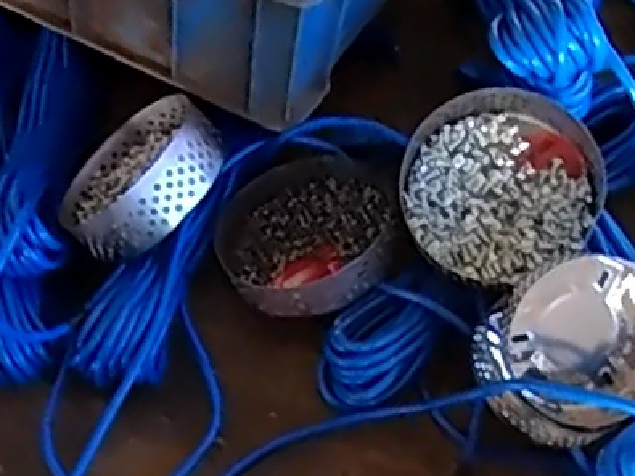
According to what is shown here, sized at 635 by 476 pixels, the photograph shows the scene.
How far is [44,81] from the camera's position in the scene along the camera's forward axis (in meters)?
0.774

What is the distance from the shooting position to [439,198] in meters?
0.641

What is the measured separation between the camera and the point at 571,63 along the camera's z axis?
59.3 centimetres

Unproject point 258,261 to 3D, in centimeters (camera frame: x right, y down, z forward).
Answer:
(-4.6, 1.8, 68.7)

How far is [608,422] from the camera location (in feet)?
1.881

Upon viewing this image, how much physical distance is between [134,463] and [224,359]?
99 millimetres

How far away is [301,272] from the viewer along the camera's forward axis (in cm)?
67.0

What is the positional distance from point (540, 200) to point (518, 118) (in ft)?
0.220

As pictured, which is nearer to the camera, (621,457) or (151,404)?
(621,457)

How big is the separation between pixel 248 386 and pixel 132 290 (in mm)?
110

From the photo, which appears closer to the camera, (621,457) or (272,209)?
(621,457)

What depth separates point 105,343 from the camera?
0.624m

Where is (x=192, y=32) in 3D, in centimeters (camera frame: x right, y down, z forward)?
(-9.3, -15.3, 66.9)

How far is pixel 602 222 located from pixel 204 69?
0.312 metres

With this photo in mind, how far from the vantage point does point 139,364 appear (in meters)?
0.619

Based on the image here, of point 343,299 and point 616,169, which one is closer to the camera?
point 343,299

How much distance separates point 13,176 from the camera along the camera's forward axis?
0.670m

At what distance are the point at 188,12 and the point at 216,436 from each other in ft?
1.007

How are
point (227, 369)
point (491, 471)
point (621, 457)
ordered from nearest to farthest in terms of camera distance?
point (621, 457), point (491, 471), point (227, 369)

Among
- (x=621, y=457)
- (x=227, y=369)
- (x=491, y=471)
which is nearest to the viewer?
(x=621, y=457)

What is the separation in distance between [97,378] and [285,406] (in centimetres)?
13.5

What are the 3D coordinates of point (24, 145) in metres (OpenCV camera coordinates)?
(-0.225, -0.071, 0.690)

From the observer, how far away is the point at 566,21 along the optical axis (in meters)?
0.581
